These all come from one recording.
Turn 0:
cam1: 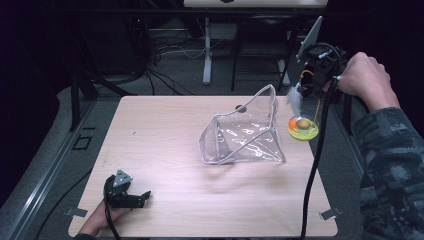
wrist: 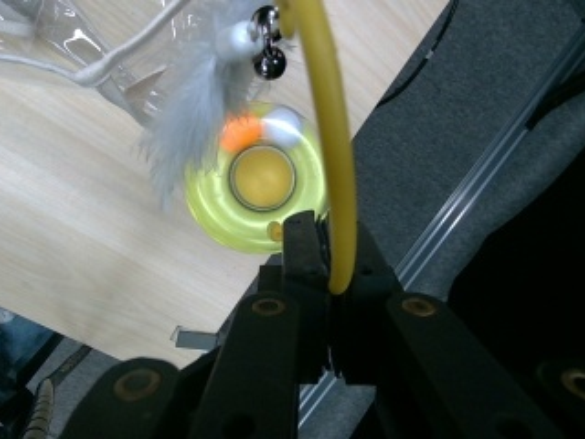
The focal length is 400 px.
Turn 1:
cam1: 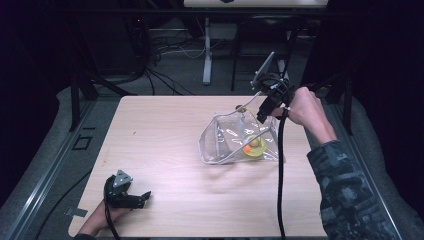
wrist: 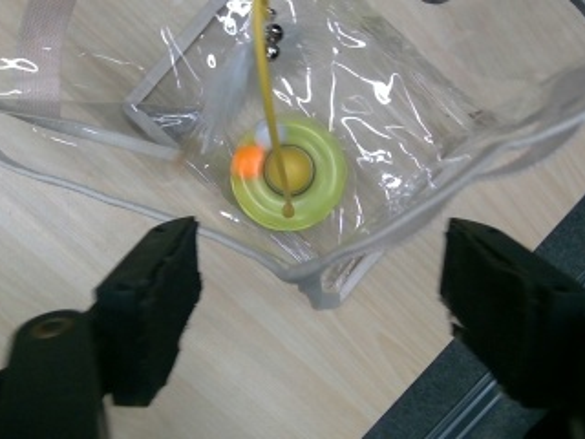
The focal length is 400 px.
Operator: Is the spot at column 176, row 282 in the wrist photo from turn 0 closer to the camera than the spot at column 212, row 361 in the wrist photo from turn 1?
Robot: nope
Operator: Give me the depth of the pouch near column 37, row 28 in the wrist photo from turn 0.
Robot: 13.4 inches
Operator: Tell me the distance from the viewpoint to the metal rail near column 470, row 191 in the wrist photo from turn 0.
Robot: 49.2 inches
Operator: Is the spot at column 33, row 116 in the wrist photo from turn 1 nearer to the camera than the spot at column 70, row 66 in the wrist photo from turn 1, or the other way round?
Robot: the spot at column 33, row 116 in the wrist photo from turn 1
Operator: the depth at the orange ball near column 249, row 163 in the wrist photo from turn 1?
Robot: 11.7 inches
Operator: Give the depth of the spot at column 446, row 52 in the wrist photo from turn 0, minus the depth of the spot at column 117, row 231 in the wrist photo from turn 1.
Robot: 31.3 inches
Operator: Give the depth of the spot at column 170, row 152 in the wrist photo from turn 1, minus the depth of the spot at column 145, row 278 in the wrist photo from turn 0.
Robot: -4.9 inches
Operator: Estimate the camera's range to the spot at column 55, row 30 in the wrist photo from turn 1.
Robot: 9.8 inches
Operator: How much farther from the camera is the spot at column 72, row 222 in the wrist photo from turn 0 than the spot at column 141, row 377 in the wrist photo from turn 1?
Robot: 12.7 inches
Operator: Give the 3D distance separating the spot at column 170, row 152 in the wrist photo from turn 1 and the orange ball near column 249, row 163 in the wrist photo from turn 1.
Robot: 2.4 inches
